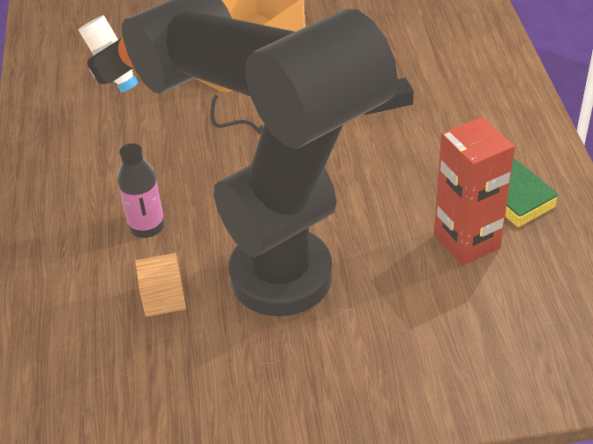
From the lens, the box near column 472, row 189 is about 4.2 ft away.
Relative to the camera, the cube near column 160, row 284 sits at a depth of 4.3 ft.
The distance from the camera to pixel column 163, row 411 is 4.1 ft.
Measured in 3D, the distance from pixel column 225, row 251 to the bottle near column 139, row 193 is 0.5 ft.
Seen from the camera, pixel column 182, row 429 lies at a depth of 4.0 ft.
